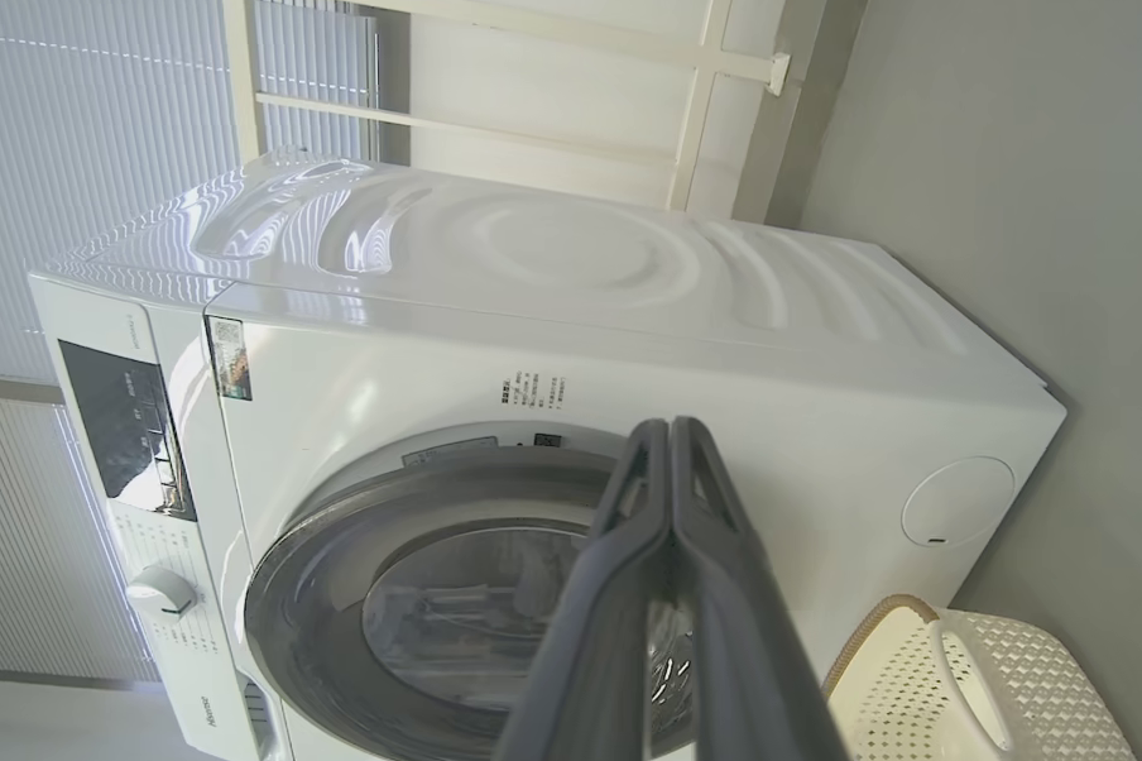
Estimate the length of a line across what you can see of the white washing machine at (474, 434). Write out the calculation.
Actual size ~ 77.9 cm
Edges: (116, 543), (936, 296)
Size in the image = sqrt((936 - 116)**2 + (543 - 296)**2) = 856 px
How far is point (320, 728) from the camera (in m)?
0.607
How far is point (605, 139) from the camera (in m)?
1.112
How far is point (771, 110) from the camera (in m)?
1.113
